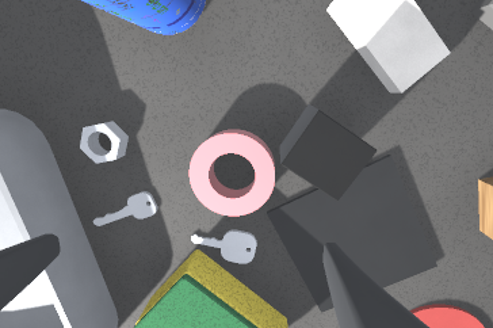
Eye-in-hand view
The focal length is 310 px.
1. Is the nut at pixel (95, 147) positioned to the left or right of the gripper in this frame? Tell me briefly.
Left.
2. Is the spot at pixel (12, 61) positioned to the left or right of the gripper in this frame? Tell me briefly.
Left.
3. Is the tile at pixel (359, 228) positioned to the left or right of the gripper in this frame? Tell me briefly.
Right.
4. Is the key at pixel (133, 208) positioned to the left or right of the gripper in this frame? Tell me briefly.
Left.
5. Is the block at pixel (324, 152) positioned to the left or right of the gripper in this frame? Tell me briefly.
Right.
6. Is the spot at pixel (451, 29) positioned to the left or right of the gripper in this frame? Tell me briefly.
Right.
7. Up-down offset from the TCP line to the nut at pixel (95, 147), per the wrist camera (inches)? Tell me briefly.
Roughly 0.6 inches up.
